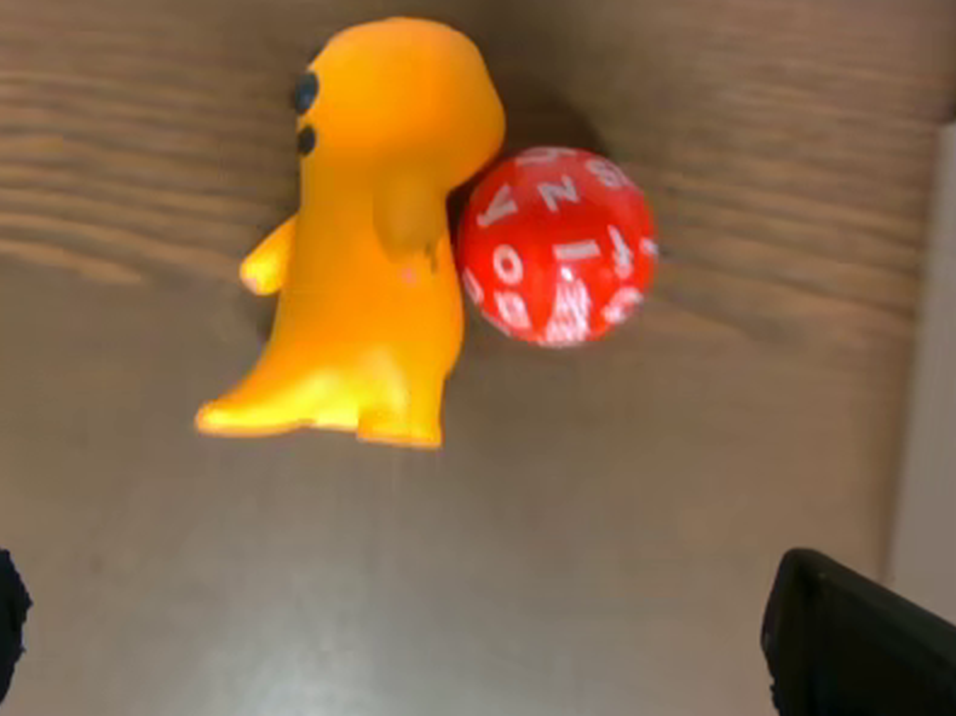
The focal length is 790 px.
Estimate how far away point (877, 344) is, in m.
0.285
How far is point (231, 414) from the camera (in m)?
0.228
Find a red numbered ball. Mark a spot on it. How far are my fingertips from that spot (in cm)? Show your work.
Where the fingertips would meet: at (372, 593), depth ≈ 9.5 cm
Red numbered ball: at (557, 243), depth ≈ 22.9 cm
Forward = object depth - fingertip depth = 22.9 - 9.5 = 13.4 cm
Right of the fingertips ≈ 5.3 cm
Down from the fingertips ≈ -5.5 cm
Distance = √(forward² + right² + down²) = √(13.4² + 5.3² + (-5.5)²) = 15.4 cm
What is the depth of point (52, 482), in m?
0.287
